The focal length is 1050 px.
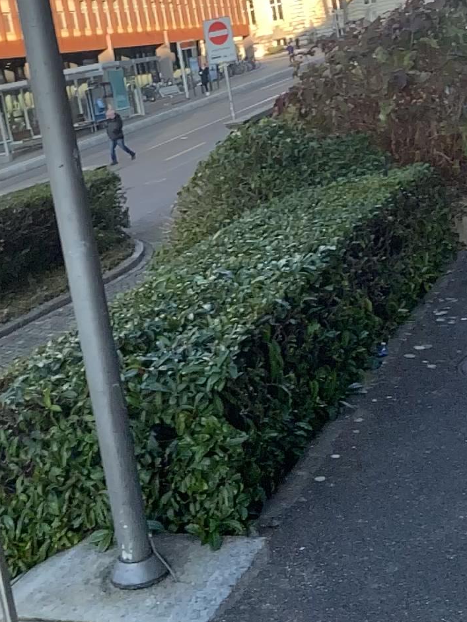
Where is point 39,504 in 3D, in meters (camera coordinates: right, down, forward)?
(-0.76, 0.75, 4.18)

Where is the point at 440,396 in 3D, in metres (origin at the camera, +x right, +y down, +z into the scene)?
(0.97, 0.39, 5.09)

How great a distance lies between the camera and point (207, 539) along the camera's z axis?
3.89m

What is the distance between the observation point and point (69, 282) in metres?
3.51

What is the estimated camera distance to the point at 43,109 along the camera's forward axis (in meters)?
3.37

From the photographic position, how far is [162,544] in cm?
378

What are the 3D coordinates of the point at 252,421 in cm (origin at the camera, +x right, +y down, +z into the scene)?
(8, 46, 451)

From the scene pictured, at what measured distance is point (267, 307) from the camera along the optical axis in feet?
15.9

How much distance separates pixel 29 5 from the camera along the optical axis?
3311 millimetres

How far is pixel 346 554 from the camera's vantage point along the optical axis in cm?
361

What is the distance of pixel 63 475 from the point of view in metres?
4.28

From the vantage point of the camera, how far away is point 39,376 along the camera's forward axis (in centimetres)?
449
